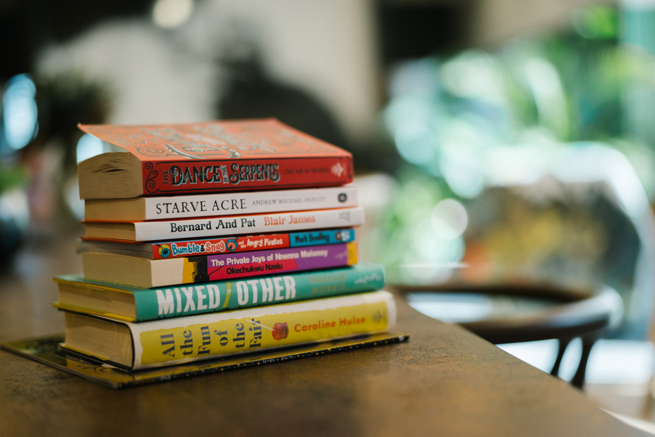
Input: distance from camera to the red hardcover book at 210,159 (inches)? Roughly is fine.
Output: 26 inches, roughly.
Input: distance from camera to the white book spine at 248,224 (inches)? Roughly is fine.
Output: 27 inches, roughly.
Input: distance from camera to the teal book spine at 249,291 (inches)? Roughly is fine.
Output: 27 inches, roughly.
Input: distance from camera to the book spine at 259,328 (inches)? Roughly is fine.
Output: 27 inches, roughly.
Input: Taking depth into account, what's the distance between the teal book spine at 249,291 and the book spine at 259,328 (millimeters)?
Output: Roughly 29 millimeters in a straight line.
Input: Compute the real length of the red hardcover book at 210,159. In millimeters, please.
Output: I make the red hardcover book at 210,159 about 214 millimeters.
